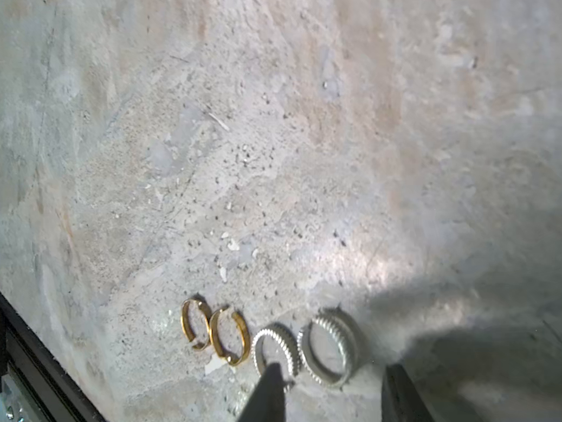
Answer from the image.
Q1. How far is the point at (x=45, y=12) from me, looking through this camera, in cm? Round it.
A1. about 22 centimeters

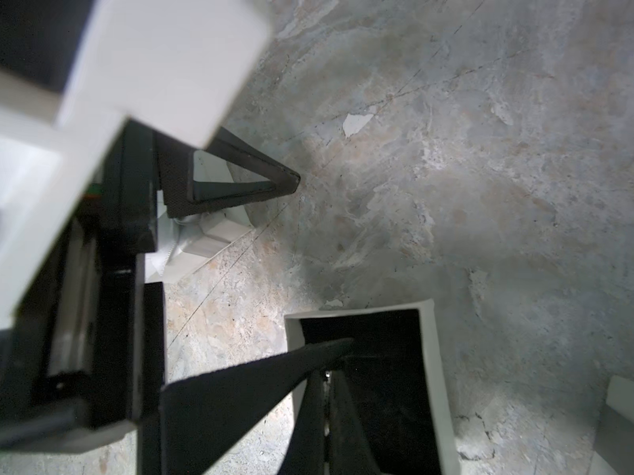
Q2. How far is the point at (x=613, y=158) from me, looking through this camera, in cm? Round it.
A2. about 13 centimeters

